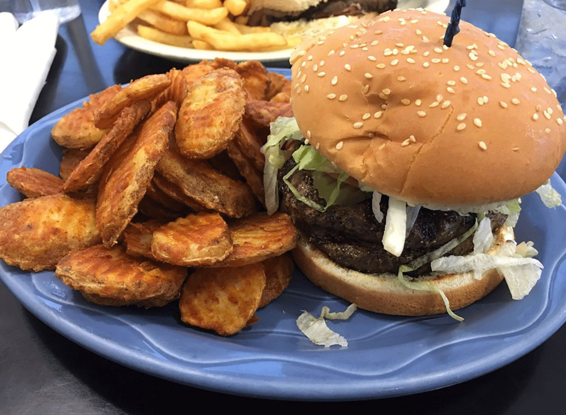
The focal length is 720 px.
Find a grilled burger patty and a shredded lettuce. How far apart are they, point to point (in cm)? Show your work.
Grilled burger patty: pixel (367, 233), depth ≈ 35.4 cm
Shredded lettuce: pixel (277, 156), depth ≈ 38.4 cm
Gap in the image plane ≈ 6.0 cm
Depth gap = 38.4 - 35.4 = 3.0 cm
Straight-line distance = sqrt(gap in the image plane^2 + depth gap^2) = sqrt(6.0^2 + 3.0^2) = 6.7 cm
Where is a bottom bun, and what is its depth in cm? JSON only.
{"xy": [391, 285], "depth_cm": 35.7}
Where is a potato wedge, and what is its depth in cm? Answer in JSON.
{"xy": [133, 175], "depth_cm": 32.6}
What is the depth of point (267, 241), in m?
0.349
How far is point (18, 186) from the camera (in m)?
0.372
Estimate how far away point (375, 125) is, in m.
0.331
